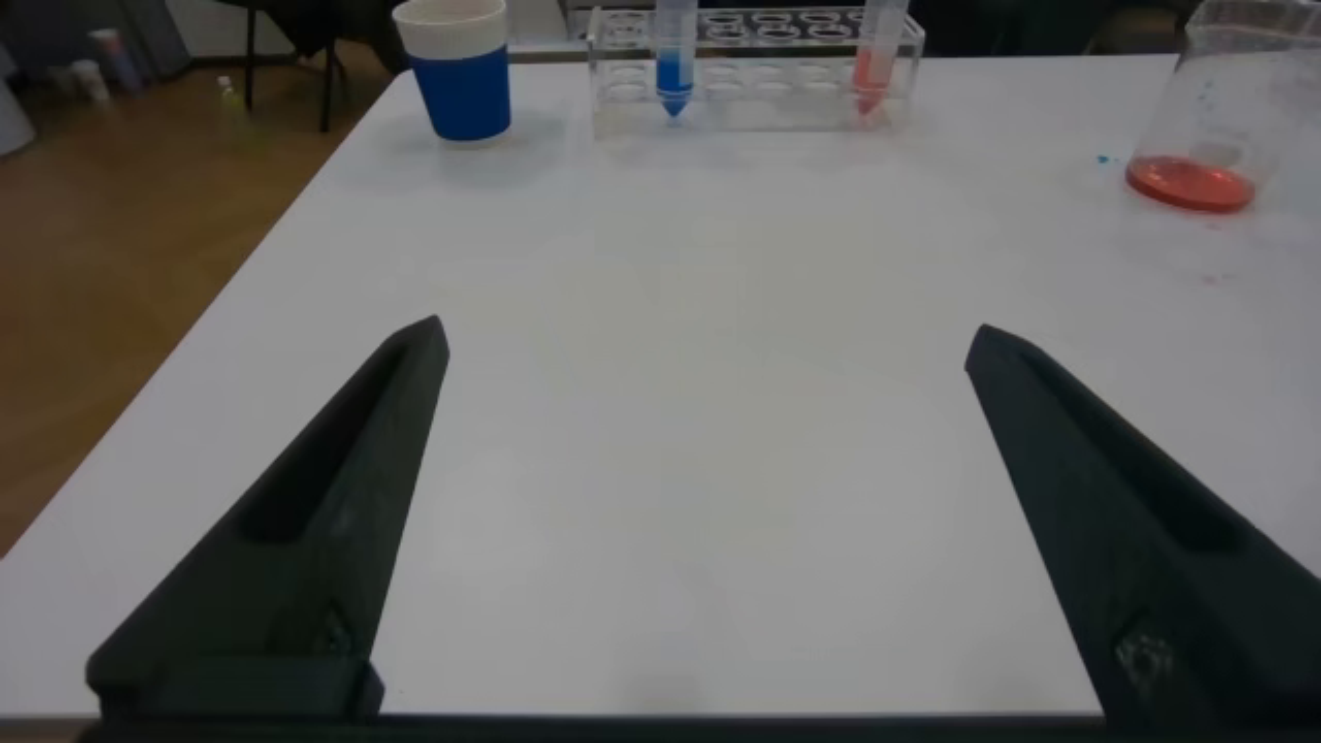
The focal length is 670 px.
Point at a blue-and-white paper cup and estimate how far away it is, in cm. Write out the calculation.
Pixel: (475, 79)
Edges: (415, 72), (506, 68)
Size in pixels = sqrt((506 - 415)^2 + (72 - 68)^2) = 91 px
Real size: about 6.2 cm
Distance from the camera = focal length * real size / size in pixels = 670 * 6.2 / 91 = 45.6 cm
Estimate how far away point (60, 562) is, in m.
0.251
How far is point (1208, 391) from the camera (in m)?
0.304
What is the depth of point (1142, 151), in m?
0.424
